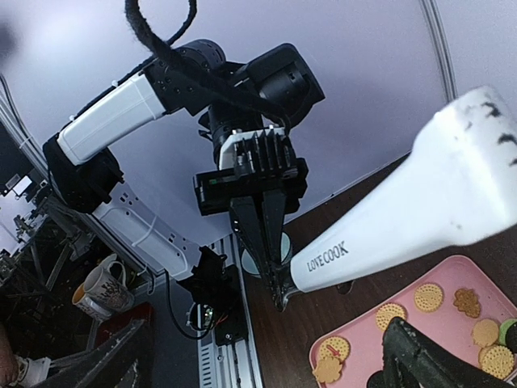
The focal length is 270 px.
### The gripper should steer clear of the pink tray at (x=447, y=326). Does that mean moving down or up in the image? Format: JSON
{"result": "up"}

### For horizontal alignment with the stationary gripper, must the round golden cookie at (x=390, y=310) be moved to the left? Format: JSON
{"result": true}

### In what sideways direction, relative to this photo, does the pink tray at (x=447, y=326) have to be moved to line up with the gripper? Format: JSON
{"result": "left"}

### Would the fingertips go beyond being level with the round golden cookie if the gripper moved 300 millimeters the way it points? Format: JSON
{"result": true}

